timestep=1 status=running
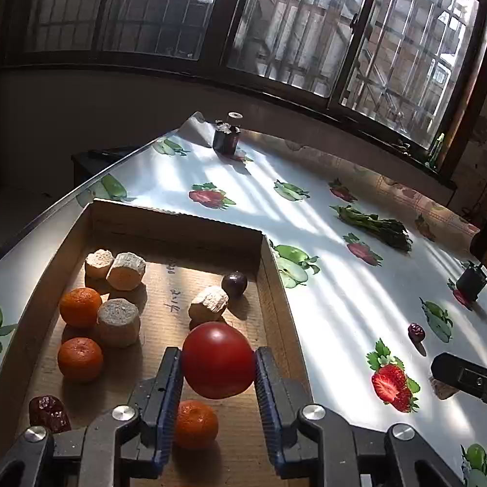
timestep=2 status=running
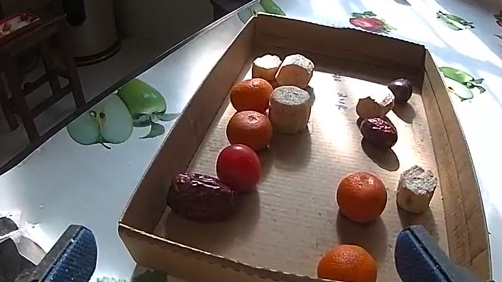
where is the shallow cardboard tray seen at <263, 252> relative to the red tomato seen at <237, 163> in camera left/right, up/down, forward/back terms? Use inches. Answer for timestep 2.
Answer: Right: 0.6 in, down: 2.0 in, back: 0.9 in
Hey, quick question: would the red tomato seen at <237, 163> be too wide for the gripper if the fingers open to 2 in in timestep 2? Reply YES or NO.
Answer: NO
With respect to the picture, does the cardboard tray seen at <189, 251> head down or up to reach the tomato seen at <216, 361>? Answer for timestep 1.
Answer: Down
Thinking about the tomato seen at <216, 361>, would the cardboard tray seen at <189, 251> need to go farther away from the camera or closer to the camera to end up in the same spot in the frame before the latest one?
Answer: Closer
